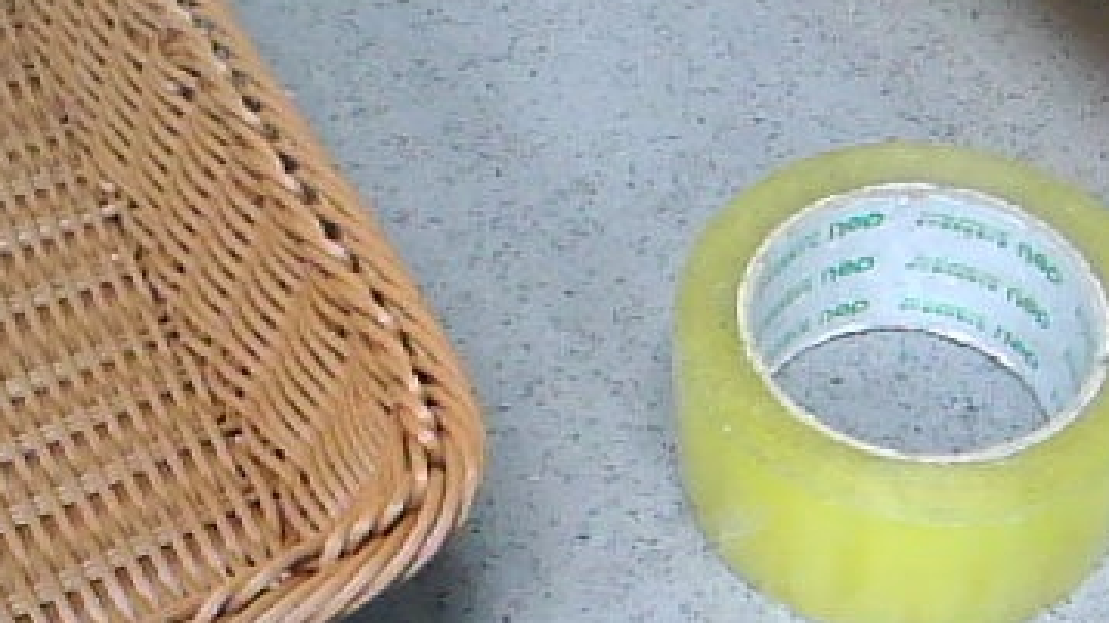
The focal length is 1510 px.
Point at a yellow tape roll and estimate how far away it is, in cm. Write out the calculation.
Pixel: (946, 243)
Edge pixels: (813, 618), (998, 158)
Apparent size = √((998 - 813)² + (618 - 158)²) = 496 px
Actual size ≈ 11.8 cm
Distance from the camera = focal length · actual size / apparent size = 1510 · 11.8 / 496 = 35.9 cm
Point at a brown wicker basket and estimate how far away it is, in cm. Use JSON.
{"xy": [119, 401], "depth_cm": 35.0}
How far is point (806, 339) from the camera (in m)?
0.385
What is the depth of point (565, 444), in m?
0.367
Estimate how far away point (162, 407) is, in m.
0.351
